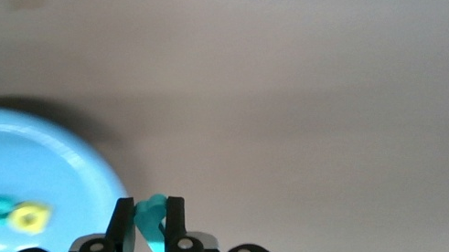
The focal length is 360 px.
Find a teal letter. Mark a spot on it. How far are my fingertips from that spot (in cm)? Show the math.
Where the fingertips would meet: pixel (150, 219), depth ≈ 16.4 cm
Teal letter: pixel (150, 225), depth ≈ 14.6 cm
Forward = object depth - fingertip depth = 14.6 - 16.4 = -1.8 cm
Right of the fingertips ≈ 0.1 cm
Down from the fingertips ≈ -0.5 cm
Distance = sqrt(forward^2 + right^2 + down^2) = sqrt((-1.8)^2 + 0.1^2 + (-0.5)^2) = 1.9 cm
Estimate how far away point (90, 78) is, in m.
0.25
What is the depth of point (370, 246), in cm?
32.4
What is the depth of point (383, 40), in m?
0.25
